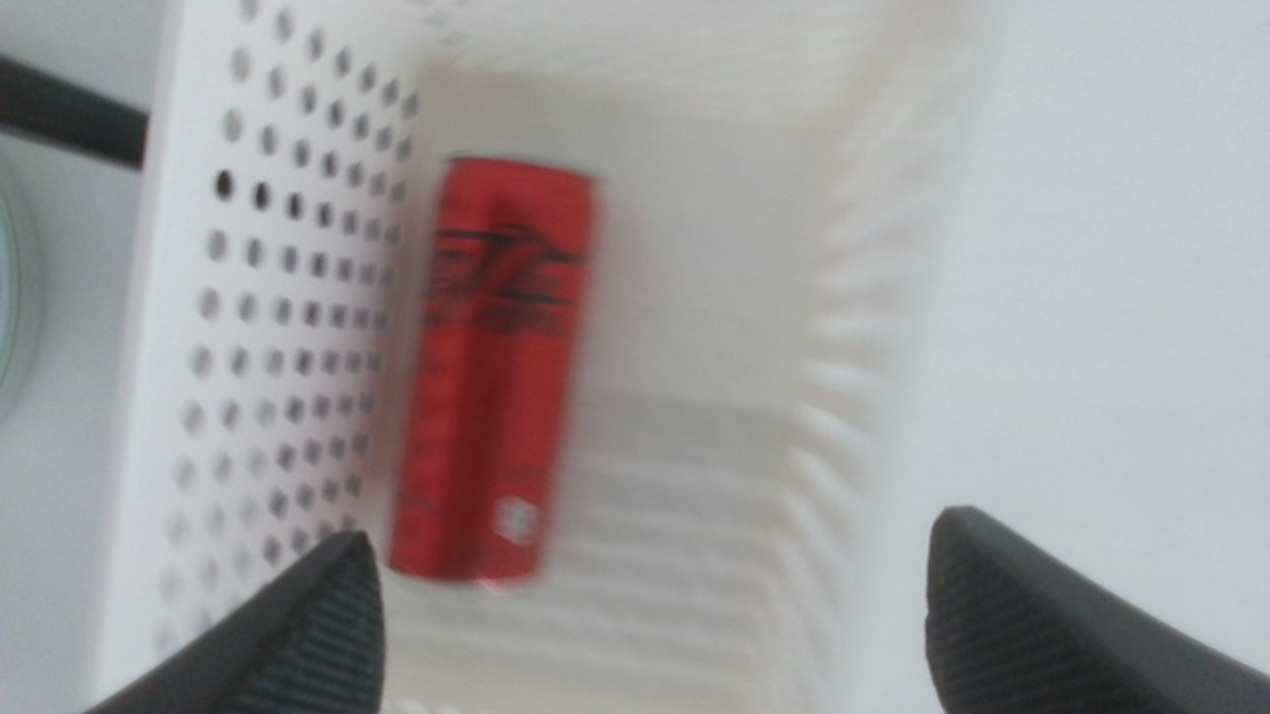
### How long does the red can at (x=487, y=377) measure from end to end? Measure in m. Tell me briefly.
Looks like 0.126 m.

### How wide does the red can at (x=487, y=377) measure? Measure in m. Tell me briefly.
Something like 0.046 m.

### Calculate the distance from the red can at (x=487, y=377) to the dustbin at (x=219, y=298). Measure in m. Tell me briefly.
Roughly 0.075 m.

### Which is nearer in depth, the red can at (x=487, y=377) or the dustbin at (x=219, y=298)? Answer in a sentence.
That would be the dustbin.

